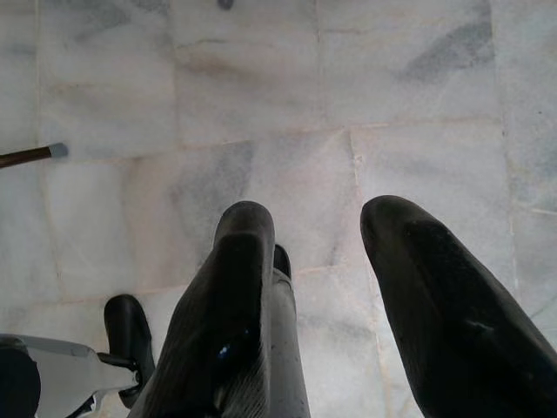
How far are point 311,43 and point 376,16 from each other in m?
0.132

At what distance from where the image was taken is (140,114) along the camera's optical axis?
2.128ft

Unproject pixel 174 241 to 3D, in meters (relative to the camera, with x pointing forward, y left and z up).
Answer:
(0.629, 0.189, -0.067)

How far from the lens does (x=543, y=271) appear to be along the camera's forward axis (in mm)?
606

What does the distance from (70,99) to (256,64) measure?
1.162 feet

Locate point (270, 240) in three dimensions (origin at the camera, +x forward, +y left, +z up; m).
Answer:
(0.085, 0.002, -0.009)

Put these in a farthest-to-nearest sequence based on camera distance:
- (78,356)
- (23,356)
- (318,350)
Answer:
(318,350), (78,356), (23,356)

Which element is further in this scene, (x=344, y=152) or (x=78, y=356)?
(x=344, y=152)

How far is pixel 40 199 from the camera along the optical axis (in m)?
0.644

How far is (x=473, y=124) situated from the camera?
0.628m

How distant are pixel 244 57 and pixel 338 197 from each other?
31.0 centimetres

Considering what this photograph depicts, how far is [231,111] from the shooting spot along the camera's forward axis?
643 mm

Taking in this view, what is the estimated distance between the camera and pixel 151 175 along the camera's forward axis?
25.18 inches

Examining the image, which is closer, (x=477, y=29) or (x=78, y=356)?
(x=78, y=356)

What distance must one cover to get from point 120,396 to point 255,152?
47.0cm

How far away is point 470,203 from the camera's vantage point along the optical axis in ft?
2.029

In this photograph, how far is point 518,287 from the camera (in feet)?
1.991

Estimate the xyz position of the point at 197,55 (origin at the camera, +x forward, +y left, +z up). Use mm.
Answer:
(654, 153, 278)

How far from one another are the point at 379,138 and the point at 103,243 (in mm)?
534

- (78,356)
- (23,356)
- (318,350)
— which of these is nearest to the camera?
(23,356)

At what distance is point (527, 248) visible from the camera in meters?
0.610

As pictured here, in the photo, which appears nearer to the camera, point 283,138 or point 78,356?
point 78,356

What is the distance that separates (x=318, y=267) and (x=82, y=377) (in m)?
0.378
